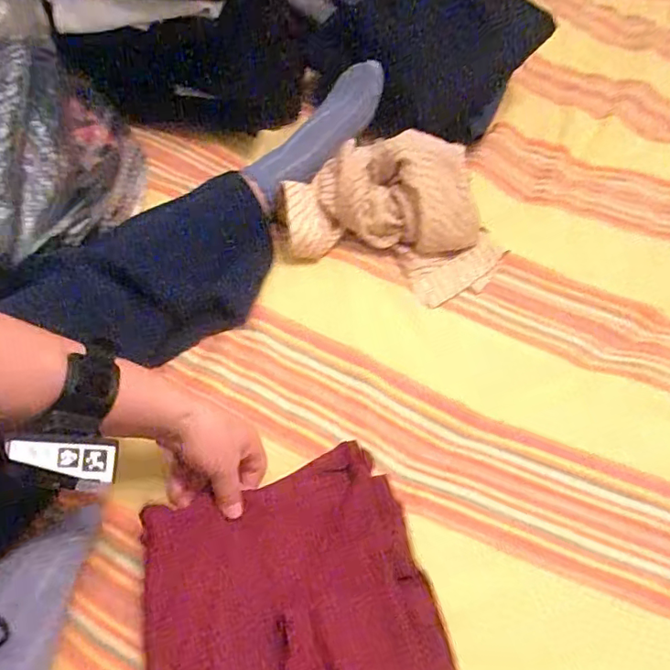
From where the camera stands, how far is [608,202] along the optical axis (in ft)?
2.447

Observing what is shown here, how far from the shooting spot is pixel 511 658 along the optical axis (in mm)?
444

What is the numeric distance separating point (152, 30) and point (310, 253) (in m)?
0.314

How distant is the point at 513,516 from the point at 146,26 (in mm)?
653

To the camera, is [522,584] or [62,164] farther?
[62,164]

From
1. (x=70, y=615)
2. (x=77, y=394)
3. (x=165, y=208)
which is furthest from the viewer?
(x=165, y=208)

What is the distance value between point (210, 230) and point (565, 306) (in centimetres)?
41.2

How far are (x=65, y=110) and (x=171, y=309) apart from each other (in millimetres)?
238

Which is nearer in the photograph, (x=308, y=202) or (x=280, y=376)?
(x=280, y=376)

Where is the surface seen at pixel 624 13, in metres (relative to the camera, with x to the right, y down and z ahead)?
(0.531, -0.590, 1.004)

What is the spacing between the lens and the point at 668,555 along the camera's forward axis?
0.500 meters

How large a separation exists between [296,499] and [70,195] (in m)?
0.368

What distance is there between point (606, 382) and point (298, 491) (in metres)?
0.358

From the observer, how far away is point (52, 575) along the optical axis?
0.430 metres

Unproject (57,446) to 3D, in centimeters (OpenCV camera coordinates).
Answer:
(-17.7, 7.1, 34.9)

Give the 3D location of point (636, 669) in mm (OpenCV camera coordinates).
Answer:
(248, 275, 450)

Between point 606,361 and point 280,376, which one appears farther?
point 606,361

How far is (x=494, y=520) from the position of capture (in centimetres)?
50.3

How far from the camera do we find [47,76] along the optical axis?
547mm

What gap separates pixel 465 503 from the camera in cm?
50.9

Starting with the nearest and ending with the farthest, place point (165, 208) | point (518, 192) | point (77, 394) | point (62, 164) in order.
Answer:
point (77, 394) → point (62, 164) → point (165, 208) → point (518, 192)

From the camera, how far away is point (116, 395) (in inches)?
15.16

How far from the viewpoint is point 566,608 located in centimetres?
47.1
